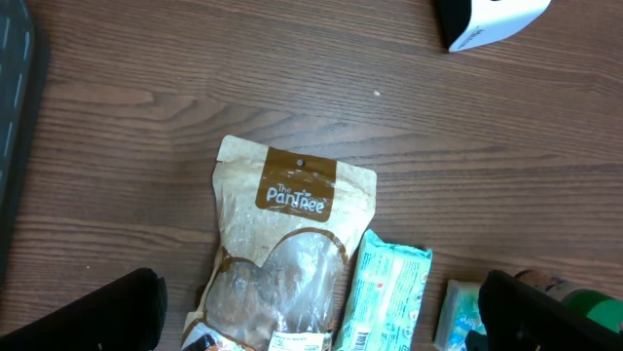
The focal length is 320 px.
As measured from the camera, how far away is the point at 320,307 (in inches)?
11.46

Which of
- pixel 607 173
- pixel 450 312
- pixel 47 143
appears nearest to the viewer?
pixel 47 143

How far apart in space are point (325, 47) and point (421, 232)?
0.715ft

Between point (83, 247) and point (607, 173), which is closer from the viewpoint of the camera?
point (83, 247)

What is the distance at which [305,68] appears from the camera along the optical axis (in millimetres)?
316

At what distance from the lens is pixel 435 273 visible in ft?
1.12

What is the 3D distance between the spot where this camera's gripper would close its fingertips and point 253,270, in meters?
0.19

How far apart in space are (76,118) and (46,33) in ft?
0.26

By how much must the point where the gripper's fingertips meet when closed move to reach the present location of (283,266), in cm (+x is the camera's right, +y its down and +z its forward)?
(-2.5, 4.7, 18.6)

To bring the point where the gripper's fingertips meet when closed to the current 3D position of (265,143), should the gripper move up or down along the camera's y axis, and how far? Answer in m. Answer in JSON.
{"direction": "up", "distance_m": 0.065}

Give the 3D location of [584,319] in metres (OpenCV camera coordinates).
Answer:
(0.057, 0.030, 0.065)

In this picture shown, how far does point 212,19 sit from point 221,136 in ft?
0.36

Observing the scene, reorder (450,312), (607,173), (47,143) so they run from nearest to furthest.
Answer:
(47,143) → (450,312) → (607,173)

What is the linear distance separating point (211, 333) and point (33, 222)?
18.5 centimetres

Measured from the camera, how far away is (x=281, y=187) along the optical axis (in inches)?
11.31

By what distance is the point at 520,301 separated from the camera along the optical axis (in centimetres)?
7.6

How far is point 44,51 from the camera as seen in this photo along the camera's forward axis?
0.27m

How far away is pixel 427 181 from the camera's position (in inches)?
13.35

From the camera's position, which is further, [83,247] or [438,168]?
[438,168]

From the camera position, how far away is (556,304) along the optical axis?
2.80 inches

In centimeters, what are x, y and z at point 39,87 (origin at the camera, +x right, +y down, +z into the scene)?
(-23.4, -7.6, 26.7)

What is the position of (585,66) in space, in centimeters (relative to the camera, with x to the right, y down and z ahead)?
(32.5, -13.0, 37.3)

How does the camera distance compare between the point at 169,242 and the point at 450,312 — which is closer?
the point at 169,242

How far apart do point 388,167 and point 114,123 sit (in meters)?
0.27

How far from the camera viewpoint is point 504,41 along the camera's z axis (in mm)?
355

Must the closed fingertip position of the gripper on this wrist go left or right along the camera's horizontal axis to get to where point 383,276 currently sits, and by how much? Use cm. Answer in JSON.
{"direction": "right", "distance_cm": 6.8}

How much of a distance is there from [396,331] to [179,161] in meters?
0.27
